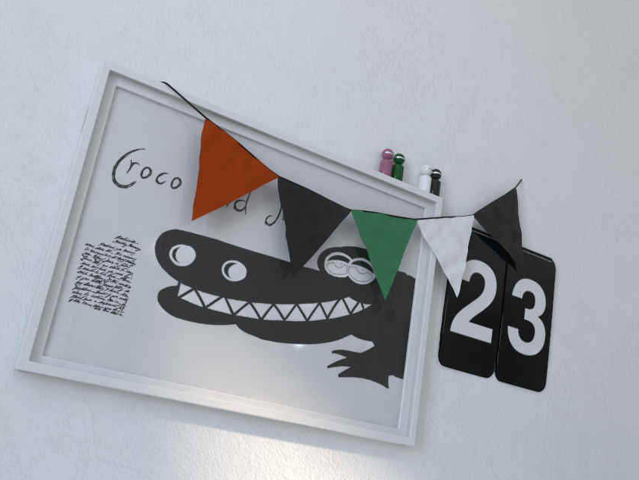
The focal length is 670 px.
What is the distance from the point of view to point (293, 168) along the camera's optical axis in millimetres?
1207

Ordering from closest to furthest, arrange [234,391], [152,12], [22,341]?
[22,341] < [234,391] < [152,12]

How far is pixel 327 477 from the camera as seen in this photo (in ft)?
3.79

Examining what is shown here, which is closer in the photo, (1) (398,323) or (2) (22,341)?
(2) (22,341)

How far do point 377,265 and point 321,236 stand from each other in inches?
5.2

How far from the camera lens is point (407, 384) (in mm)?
1250

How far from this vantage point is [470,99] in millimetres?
1513

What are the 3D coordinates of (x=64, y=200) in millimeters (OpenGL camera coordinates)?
(-377, 59, -983)

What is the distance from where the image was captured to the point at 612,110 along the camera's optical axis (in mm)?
1782

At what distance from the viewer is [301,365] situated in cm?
114

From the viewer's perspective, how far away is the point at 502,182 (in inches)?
59.7

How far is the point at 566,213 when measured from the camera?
1.61 m

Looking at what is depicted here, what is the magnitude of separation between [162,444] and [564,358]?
938 mm

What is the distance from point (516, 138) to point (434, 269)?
1.45ft

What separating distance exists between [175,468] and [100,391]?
0.55 feet

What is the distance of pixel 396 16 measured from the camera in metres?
1.44

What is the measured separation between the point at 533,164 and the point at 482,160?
0.54ft

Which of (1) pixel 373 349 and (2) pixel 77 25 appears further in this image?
(1) pixel 373 349

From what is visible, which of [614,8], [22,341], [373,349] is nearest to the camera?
[22,341]

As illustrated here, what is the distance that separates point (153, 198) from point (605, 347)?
1.13 meters

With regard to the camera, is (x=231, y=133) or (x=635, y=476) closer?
(x=231, y=133)

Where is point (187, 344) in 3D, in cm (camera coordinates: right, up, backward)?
(-21, -16, -104)

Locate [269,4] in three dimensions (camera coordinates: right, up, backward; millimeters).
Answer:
(-95, 445, -1275)
